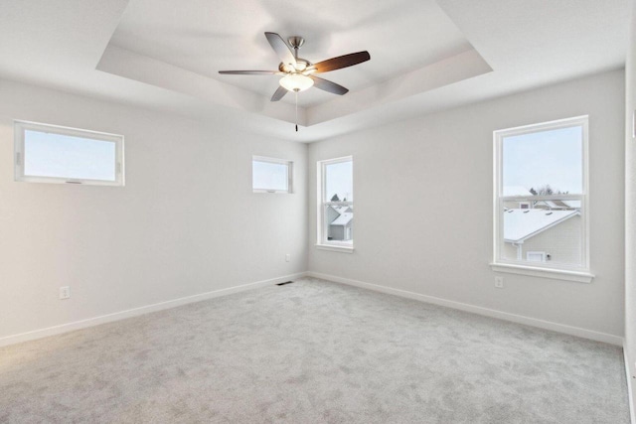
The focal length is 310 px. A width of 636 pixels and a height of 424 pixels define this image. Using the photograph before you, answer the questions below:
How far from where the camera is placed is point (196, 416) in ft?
5.92

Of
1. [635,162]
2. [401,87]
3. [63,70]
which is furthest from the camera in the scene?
[401,87]

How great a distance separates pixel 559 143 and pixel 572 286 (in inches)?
55.1

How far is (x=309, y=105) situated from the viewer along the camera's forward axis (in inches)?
172

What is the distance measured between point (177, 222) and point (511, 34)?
3916 millimetres

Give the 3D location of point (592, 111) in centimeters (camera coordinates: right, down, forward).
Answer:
(252, -92, 283)

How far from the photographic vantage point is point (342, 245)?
5.17 m

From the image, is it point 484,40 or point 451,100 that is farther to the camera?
point 451,100

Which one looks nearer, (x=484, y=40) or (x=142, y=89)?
(x=484, y=40)

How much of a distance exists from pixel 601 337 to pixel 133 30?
4.82 m

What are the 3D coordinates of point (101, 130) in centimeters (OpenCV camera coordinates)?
(-237, -90, 339)

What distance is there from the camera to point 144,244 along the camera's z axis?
3.71 meters

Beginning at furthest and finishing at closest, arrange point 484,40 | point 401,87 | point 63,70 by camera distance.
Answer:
point 401,87, point 63,70, point 484,40

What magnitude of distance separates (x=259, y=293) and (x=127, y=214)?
6.53ft

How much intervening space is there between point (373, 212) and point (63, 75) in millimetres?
3830

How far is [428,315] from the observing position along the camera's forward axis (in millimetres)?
3484

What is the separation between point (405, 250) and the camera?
4.23 meters

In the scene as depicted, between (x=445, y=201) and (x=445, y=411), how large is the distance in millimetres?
2523

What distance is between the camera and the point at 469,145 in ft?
11.9

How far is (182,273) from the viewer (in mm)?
4020

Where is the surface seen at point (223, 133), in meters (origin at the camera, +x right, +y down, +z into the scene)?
(-1.37, -1.13, 4.44)

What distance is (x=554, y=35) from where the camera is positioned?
2193 millimetres

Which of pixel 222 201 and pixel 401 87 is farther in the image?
pixel 222 201
